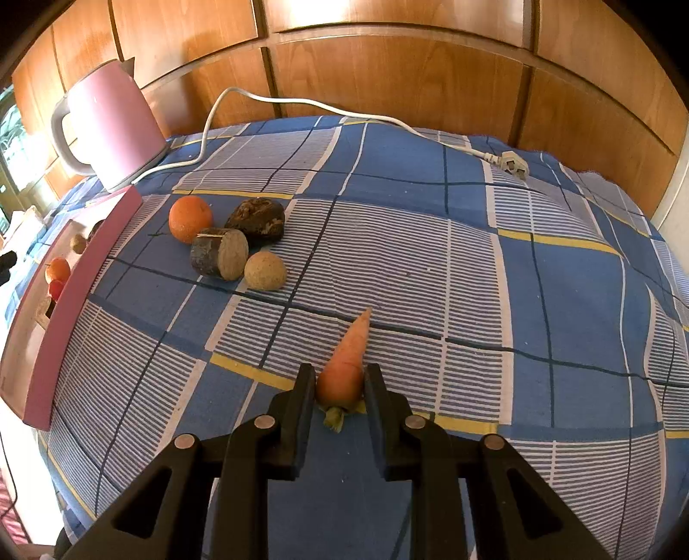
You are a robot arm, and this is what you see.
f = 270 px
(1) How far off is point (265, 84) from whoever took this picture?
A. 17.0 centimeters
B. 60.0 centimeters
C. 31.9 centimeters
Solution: C. 31.9 centimeters
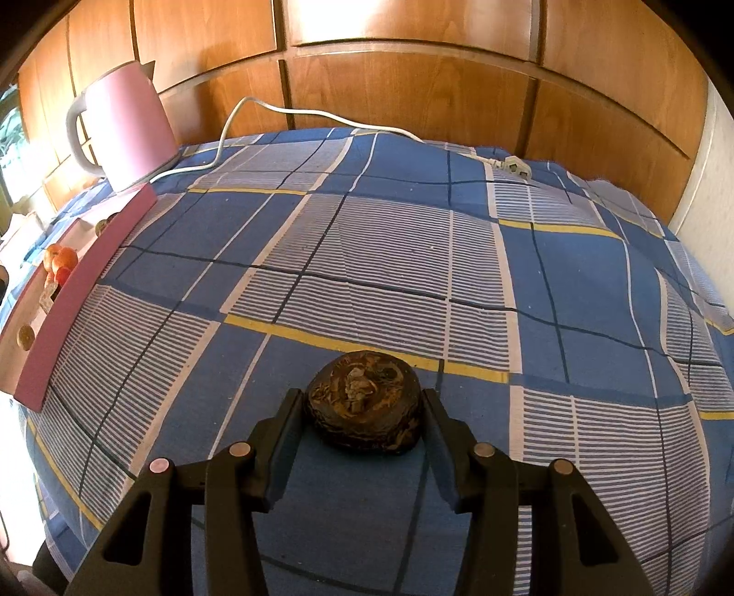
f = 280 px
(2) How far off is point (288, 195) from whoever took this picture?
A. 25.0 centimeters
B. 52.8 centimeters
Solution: A. 25.0 centimeters
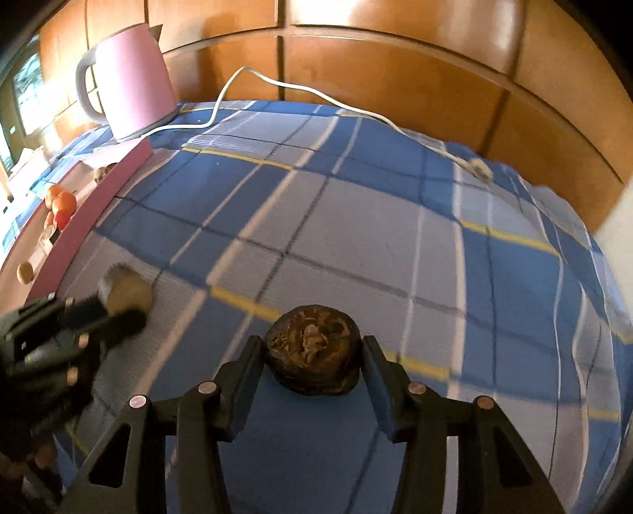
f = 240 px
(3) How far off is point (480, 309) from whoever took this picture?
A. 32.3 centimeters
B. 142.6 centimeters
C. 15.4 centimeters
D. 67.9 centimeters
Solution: C. 15.4 centimeters
